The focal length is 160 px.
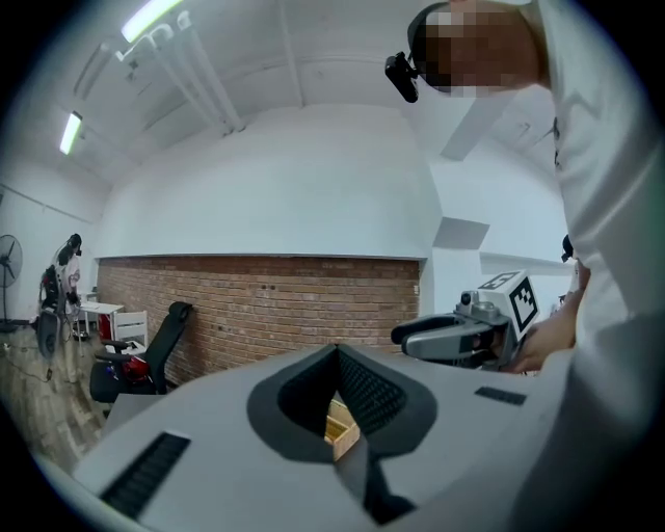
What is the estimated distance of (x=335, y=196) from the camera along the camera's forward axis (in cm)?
103.3

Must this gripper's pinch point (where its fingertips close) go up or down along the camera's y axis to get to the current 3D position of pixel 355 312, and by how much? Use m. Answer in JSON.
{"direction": "down", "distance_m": 0.260}

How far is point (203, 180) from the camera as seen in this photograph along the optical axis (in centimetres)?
112.8

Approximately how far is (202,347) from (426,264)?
190.8 cm

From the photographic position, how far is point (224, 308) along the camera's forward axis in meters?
1.080

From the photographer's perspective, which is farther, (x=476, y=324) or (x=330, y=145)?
(x=330, y=145)

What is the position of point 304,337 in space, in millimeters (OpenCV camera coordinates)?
(-203, 494, 1039)

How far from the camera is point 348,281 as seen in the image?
1.084 metres

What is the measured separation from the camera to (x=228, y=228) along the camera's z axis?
1034 millimetres

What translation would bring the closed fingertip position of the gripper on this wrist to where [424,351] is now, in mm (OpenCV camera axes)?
(89, 38, 34)

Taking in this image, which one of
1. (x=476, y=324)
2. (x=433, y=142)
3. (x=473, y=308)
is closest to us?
(x=476, y=324)

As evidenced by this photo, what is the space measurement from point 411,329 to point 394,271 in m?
0.953

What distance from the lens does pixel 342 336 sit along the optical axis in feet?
3.390

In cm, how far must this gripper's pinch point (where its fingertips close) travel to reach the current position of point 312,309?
99.8

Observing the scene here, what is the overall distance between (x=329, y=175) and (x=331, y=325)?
3.569 feet

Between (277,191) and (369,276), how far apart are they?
0.912 m

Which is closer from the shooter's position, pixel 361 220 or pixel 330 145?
pixel 361 220

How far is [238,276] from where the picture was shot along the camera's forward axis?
1110 millimetres

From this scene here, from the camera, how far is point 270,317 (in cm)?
106.3

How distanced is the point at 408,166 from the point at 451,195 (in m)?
0.470

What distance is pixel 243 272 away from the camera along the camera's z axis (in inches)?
43.84

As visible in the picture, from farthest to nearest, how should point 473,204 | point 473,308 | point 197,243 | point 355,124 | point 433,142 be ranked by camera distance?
point 355,124, point 197,243, point 433,142, point 473,204, point 473,308

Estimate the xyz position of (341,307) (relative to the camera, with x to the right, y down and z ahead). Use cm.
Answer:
(5.1, 27.7, 106.2)

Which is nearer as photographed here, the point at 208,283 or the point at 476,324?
the point at 476,324

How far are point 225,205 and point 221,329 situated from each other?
100.3cm

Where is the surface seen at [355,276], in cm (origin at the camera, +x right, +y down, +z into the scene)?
(15.3, 6.9, 108.6)

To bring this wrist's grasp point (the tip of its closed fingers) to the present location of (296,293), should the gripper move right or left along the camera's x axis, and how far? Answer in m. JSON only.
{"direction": "left", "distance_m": 0.271}
